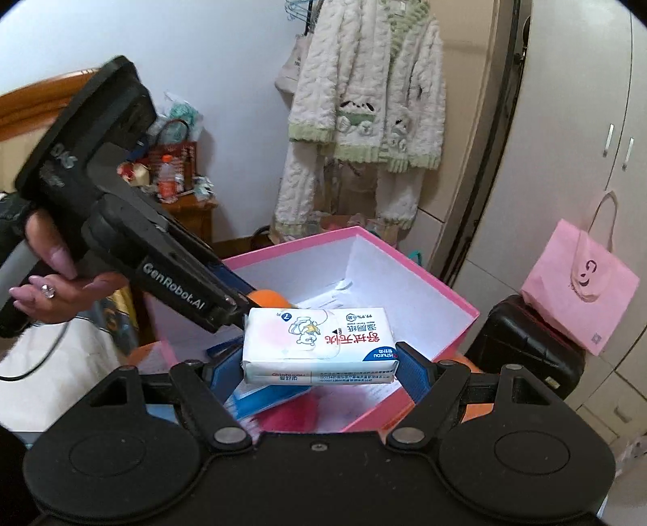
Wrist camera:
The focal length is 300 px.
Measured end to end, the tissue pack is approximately 69 millimetres.
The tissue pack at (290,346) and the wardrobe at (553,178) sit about 927 millimetres from each other.
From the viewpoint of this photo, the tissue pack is 133 millimetres away.
